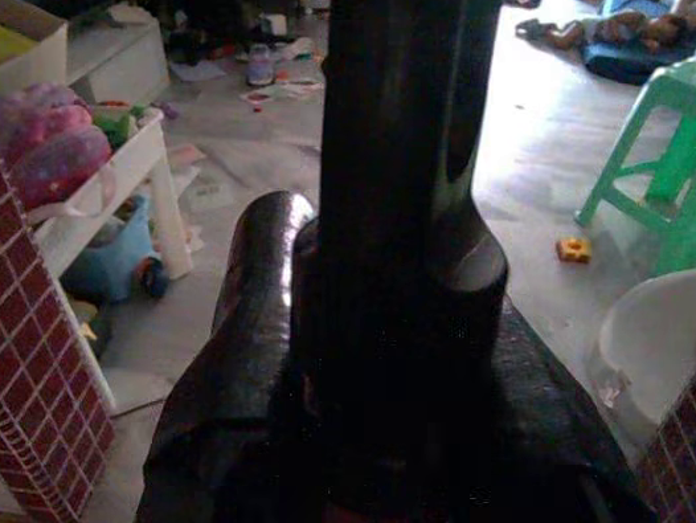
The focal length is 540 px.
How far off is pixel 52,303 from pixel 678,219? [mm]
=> 1214 mm.
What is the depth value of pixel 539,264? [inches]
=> 51.4 in.
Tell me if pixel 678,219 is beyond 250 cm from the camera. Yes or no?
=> No.
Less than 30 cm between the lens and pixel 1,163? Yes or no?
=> No.
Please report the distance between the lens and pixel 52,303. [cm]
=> 70.4 cm.
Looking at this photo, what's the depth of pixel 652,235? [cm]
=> 140.0 cm.
